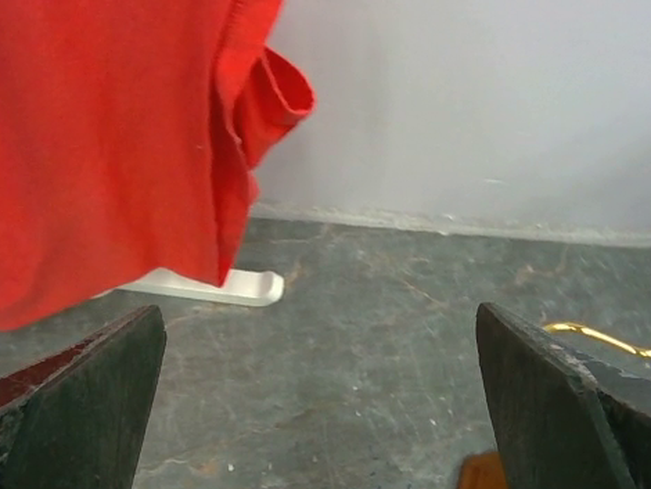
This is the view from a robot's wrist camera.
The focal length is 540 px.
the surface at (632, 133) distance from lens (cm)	53
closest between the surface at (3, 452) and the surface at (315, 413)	surface at (3, 452)
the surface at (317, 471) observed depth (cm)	47
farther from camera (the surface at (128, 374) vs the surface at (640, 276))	surface at (640, 276)
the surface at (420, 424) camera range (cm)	51
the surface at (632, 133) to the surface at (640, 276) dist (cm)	22
